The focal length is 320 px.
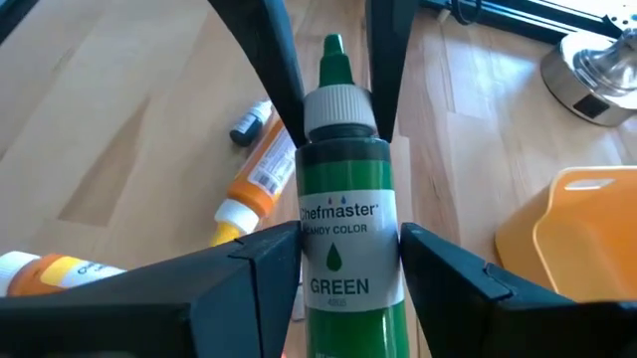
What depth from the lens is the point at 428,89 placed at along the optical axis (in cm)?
35.3

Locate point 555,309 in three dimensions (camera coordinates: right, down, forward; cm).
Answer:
(3.2, 1.8, 4.4)

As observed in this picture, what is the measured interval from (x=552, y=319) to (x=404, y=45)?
0.283 ft

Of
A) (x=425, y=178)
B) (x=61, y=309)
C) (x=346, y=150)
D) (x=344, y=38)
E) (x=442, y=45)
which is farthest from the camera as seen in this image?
(x=442, y=45)

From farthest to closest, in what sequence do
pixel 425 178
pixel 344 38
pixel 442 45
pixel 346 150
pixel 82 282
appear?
pixel 442 45 > pixel 344 38 > pixel 425 178 > pixel 82 282 > pixel 346 150

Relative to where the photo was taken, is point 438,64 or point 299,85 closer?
point 299,85

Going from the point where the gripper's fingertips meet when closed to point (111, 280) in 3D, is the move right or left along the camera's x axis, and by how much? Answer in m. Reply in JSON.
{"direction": "left", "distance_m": 0.047}

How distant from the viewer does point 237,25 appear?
102mm

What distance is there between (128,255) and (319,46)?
0.873ft

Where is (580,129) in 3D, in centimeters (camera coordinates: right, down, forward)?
(30.7, -6.1, 38.2)

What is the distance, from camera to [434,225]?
0.279 metres

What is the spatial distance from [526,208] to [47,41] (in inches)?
16.79

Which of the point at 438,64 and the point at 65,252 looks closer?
the point at 65,252

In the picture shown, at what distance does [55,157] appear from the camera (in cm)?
23.2

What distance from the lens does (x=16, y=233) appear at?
0.672 ft

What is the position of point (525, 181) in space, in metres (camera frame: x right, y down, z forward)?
(0.204, 0.001, 0.326)

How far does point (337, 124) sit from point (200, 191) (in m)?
0.171

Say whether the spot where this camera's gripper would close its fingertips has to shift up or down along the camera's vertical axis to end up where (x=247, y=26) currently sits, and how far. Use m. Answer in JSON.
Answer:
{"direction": "up", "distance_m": 0.068}

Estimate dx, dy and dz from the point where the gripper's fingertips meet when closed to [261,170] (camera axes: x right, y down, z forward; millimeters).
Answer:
(-54, -26, 116)

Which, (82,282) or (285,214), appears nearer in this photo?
(82,282)

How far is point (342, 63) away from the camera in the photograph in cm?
11.9

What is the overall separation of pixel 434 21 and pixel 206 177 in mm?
348

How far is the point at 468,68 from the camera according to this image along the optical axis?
1.265 feet

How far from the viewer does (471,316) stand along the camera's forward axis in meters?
0.065

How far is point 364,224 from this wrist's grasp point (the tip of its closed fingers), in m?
0.011

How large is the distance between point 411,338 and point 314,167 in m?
0.186

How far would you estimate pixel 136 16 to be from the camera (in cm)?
30.7
